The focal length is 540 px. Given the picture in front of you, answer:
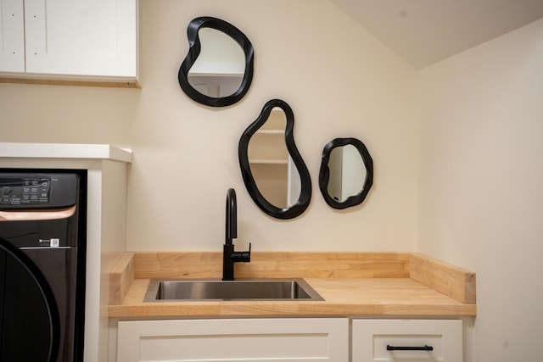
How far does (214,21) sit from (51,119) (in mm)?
868

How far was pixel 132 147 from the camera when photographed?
250 centimetres

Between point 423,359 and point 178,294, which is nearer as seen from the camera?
point 423,359

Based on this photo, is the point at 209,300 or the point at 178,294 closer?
the point at 209,300

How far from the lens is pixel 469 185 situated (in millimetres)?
2121

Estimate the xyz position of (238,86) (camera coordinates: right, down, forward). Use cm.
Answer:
(-15, -45, 257)

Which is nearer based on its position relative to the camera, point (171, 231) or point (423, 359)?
point (423, 359)

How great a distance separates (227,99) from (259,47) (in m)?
0.30

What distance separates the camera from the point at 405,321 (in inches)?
80.1

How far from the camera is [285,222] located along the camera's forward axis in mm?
2582

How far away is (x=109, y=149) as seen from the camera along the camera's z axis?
5.98 ft

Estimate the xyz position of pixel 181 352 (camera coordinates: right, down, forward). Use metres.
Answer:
(-0.33, 0.62, 1.95)

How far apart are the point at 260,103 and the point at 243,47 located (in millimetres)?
279

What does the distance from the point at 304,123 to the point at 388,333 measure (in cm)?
107

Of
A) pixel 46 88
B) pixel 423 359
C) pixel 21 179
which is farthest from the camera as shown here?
pixel 46 88

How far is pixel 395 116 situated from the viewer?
105 inches

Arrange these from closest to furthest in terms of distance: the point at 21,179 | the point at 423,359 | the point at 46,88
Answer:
the point at 21,179
the point at 423,359
the point at 46,88

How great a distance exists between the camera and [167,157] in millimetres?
2523

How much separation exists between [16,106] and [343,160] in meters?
1.51

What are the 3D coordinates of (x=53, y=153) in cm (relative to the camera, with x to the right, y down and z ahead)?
(-71, -9, 175)

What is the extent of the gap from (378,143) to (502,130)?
0.82 m

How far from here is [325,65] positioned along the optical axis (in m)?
2.62

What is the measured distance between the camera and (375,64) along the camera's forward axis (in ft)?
8.69
